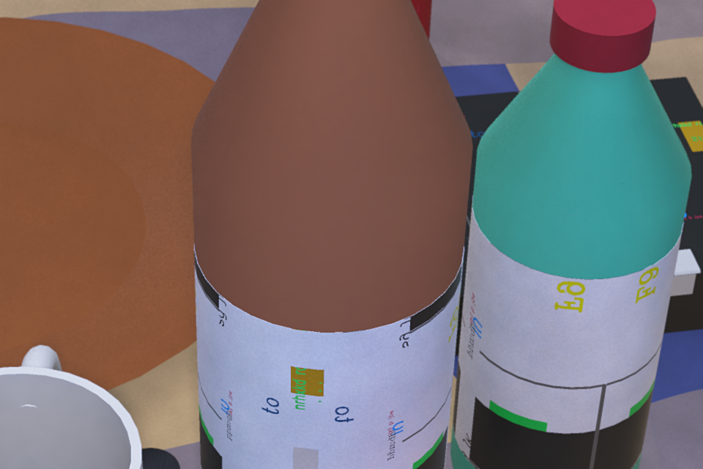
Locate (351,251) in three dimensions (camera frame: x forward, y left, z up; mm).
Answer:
(501, 0, -4)

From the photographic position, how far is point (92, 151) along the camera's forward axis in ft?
2.665

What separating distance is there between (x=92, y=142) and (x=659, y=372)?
0.257m

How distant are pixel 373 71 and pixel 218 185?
0.173 ft

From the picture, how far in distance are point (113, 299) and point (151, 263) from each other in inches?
0.93

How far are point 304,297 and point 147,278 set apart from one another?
0.246 m

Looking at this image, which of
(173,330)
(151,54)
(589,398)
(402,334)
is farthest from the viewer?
(151,54)

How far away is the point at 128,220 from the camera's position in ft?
2.554

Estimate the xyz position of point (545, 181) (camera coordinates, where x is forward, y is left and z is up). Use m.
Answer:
(0.581, -0.058, 0.016)

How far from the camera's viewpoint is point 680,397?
717 millimetres

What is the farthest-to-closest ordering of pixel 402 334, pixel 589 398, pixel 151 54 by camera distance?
pixel 151 54, pixel 589 398, pixel 402 334

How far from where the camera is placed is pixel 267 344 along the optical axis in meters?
0.527

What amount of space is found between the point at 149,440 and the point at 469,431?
0.382 feet

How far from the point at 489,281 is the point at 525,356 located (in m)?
0.028

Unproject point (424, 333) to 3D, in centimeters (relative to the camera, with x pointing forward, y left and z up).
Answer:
(53.4, -2.0, -2.7)

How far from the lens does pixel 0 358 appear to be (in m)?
0.713

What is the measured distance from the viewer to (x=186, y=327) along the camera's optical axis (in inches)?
27.94

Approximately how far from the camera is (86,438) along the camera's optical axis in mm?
600

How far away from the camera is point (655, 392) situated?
718mm

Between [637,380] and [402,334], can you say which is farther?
[637,380]

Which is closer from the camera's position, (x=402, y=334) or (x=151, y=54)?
(x=402, y=334)

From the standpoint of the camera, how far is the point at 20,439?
0.606m
